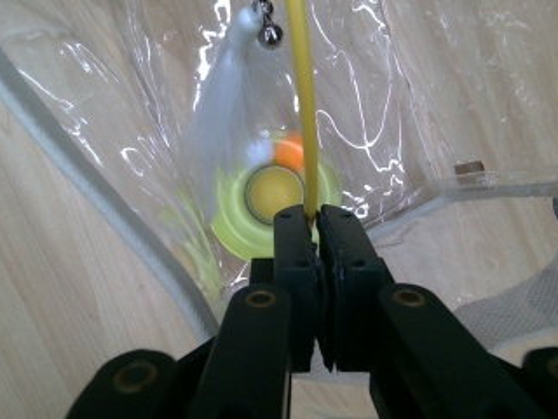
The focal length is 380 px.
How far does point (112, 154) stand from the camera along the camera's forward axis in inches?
10.63

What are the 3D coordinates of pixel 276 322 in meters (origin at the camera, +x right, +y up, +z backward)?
(0.000, -0.019, -0.065)

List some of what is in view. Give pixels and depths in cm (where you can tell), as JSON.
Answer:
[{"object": "white feather", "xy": [218, 123], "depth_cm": 27.3}, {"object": "orange ball", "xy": [292, 152]}, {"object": "thin yellow stick", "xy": [302, 105]}, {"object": "yellow-green round toy", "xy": [250, 210]}]

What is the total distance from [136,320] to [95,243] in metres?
0.063

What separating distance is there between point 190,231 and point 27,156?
12.4 centimetres

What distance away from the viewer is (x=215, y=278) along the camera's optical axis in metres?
0.281

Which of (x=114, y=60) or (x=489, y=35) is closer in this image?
(x=114, y=60)

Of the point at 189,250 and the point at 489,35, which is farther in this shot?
the point at 489,35

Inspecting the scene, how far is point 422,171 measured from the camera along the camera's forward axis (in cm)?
30.0

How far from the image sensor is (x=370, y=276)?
0.078 metres

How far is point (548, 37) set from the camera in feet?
1.026

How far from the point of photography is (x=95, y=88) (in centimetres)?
26.8

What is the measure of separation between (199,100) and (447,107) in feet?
0.637

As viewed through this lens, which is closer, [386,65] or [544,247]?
[386,65]

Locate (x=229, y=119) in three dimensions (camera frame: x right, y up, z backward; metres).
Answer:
(-0.036, 0.065, -0.273)

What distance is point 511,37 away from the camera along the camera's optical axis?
1.010 feet

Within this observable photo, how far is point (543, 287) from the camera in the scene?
0.426 feet

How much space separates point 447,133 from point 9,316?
35.3cm
